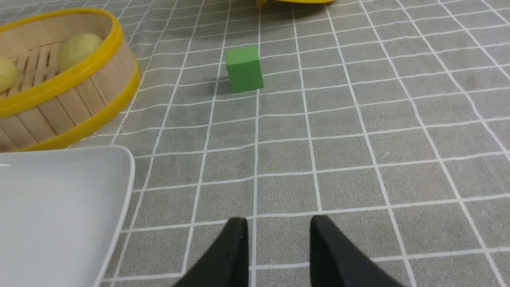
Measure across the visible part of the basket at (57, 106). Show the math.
Physical size ≈ 15.1 cm
Edge pixels: (17, 80), (140, 77)
Size in pixels = √((140 - 17)² + (80 - 77)²) = 123 px
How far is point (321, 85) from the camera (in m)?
0.384
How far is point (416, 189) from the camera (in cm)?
26.8
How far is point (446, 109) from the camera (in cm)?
32.7
